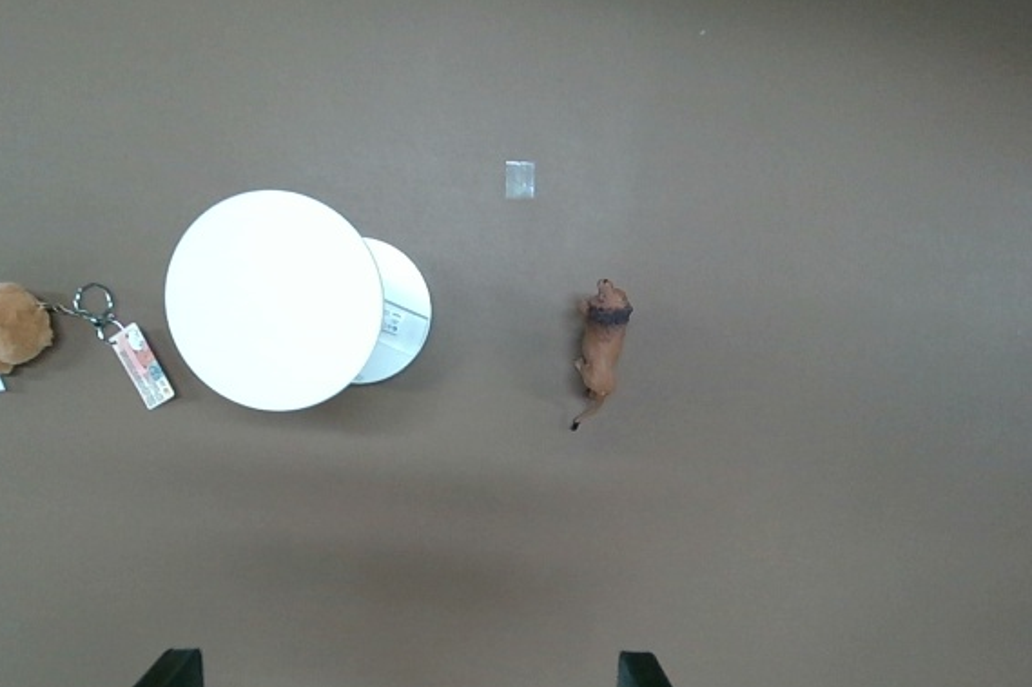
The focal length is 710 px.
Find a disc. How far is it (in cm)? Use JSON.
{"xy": [274, 301], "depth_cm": 37.1}
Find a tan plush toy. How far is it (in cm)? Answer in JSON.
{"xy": [0, 328], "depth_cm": 54.5}
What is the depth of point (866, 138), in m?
0.59
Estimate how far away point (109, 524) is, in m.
0.61
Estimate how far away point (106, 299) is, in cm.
58.2
